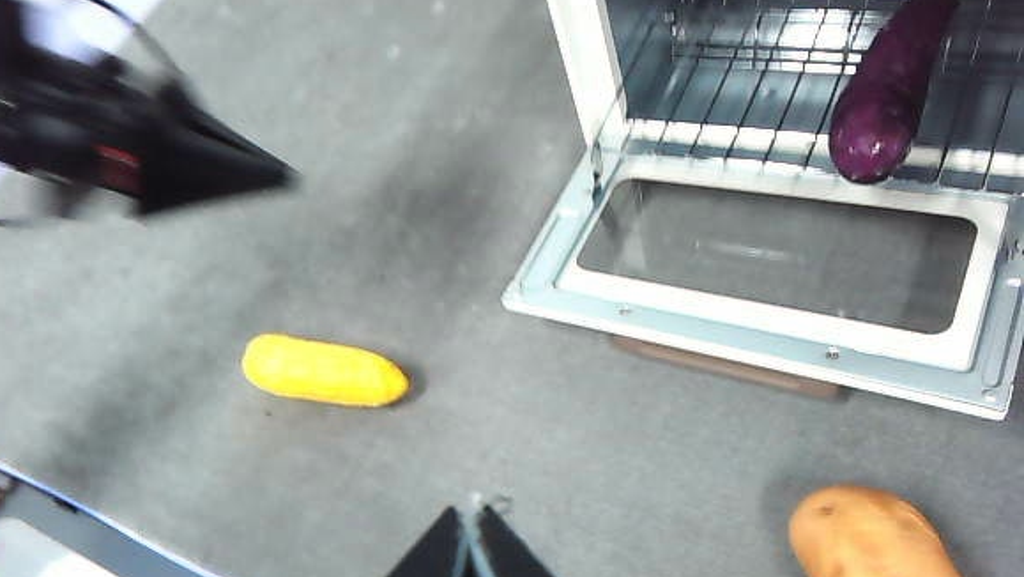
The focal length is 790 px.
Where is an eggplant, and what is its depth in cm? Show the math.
Pixel: (886, 78)
Opposite edges: (862, 57), (929, 79)
Size in the image = sqrt((929 - 862)^2 + (79 - 57)^2) = 71 px
Physical size ≈ 3.7 cm
Distance = focal length * physical size / size in the image = 790 * 3.7 / 71 = 41.2 cm
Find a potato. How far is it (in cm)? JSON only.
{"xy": [881, 572], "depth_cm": 36.2}
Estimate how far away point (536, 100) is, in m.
0.687
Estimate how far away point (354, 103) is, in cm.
76.5
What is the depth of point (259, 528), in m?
0.549
